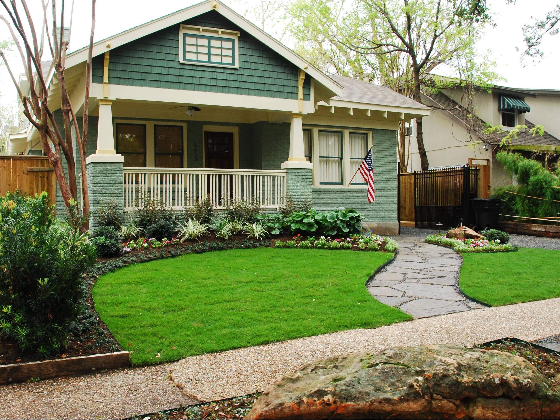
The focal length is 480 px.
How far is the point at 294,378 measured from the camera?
9.43 ft

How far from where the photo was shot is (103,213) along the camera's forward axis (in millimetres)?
10272

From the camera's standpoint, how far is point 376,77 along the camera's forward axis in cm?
2595

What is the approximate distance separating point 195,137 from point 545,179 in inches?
420

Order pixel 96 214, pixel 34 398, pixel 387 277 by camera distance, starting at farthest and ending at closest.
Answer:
pixel 96 214
pixel 387 277
pixel 34 398

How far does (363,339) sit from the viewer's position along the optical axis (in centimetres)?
501

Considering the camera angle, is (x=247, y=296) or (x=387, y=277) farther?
(x=387, y=277)

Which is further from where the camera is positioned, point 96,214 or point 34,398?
point 96,214

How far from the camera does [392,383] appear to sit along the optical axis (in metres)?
2.74

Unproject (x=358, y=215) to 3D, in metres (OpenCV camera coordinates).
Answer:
(1.92, 0.14, 11.65)

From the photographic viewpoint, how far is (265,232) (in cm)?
1091

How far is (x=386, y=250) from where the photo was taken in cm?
1060

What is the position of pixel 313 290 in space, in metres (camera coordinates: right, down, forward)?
(0.47, 1.16, 6.85)

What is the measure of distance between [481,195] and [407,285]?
1101 cm

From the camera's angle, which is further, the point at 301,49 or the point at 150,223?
the point at 301,49

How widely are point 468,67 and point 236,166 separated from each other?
13.1 m

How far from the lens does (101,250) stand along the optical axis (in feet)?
28.4

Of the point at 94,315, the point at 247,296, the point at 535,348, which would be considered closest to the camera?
the point at 535,348

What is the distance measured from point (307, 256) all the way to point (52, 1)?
7764 millimetres

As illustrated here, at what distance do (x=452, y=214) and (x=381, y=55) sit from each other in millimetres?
11147

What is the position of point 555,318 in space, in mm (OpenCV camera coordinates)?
(3388, 1330, 5895)

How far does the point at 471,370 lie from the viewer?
2.84 meters

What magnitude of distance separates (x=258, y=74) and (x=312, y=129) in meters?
3.01
